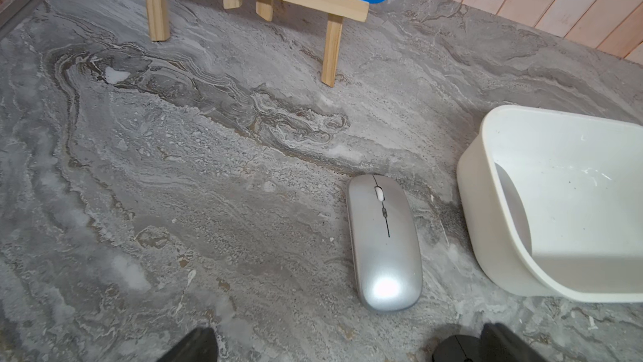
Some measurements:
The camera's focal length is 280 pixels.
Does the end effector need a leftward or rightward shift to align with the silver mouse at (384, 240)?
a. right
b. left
a. right
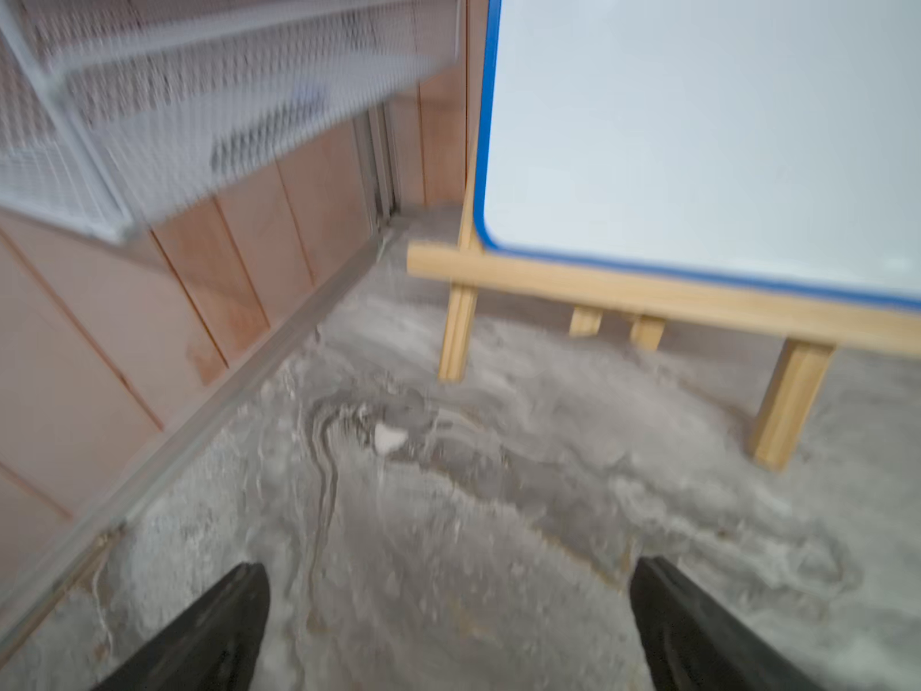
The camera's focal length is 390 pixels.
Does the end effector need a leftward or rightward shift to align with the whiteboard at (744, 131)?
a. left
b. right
b. right
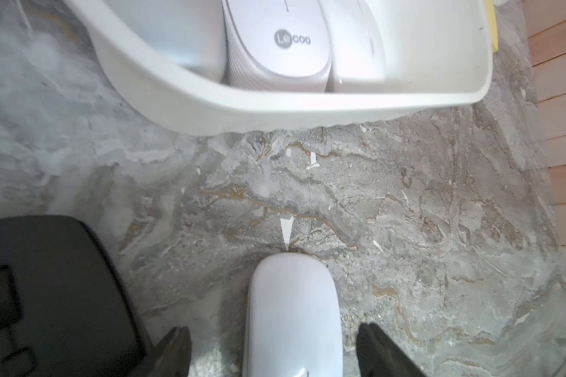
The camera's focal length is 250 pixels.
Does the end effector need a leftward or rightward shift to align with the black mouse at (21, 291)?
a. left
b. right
a. left
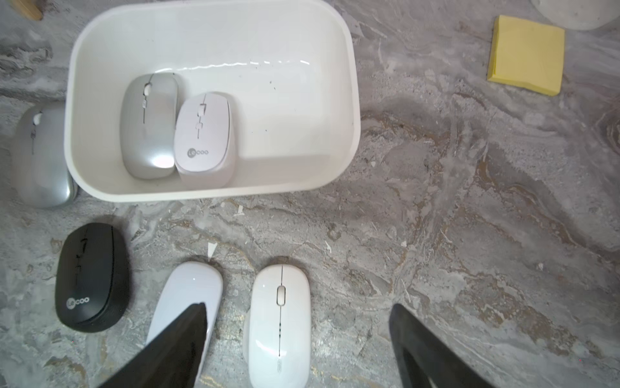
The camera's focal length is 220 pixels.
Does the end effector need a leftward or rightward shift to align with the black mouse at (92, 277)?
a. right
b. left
b. left
